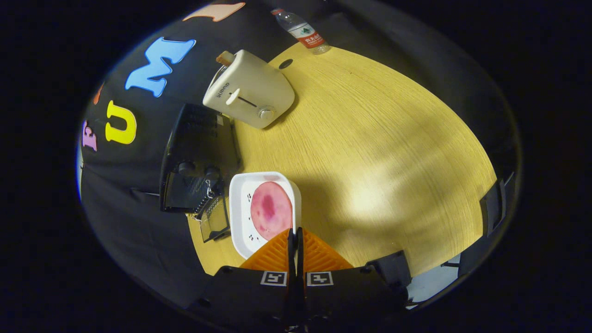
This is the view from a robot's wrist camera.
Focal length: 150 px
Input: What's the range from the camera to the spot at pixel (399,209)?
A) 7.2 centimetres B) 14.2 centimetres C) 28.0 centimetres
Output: B)
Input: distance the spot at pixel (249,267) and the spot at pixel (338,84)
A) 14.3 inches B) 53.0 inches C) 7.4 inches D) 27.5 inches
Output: A)
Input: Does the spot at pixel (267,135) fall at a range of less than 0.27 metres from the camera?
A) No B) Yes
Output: A)
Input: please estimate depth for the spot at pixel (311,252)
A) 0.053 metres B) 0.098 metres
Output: B)
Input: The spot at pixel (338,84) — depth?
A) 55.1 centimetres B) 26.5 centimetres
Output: B)
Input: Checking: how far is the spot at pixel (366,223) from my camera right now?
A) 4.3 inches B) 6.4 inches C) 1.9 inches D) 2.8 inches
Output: B)
